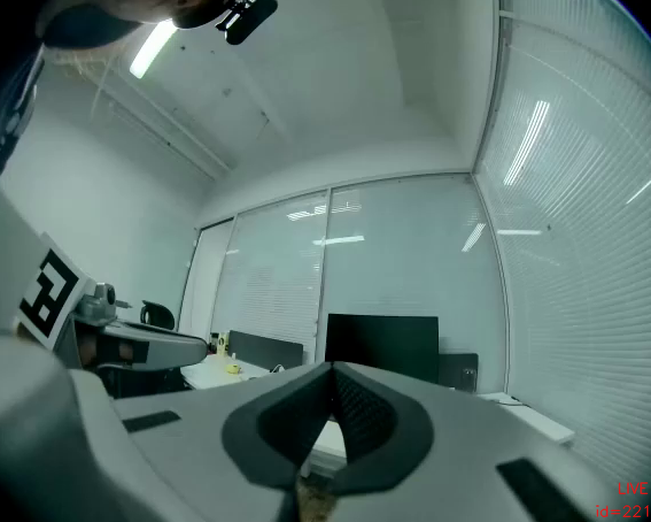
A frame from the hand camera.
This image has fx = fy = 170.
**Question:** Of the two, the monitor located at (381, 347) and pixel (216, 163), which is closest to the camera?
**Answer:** monitor located at (381, 347)

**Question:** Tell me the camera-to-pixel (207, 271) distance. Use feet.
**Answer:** 6.7

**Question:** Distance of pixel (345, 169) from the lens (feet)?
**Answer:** 5.2

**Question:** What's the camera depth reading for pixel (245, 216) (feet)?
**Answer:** 6.6

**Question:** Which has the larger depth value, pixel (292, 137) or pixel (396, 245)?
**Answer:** pixel (292, 137)

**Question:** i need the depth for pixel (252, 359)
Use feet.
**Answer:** 4.2

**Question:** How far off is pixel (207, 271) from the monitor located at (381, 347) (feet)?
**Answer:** 7.4

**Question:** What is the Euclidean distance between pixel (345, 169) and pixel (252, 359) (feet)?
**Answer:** 6.3

